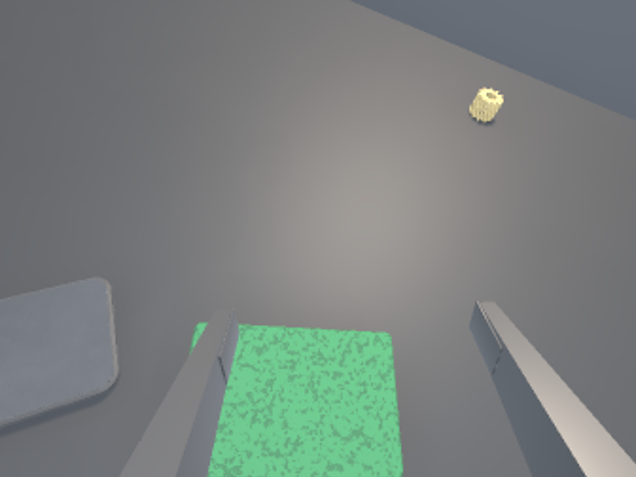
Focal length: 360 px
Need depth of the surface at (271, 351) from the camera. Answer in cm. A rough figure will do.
about 20 cm
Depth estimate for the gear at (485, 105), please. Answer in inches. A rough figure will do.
about 14 in
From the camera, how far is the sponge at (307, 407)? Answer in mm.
about 183 mm
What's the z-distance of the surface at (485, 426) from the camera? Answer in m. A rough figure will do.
about 0.22 m
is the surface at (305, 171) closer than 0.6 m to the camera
yes
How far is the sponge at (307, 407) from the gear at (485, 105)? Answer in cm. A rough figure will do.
about 34 cm
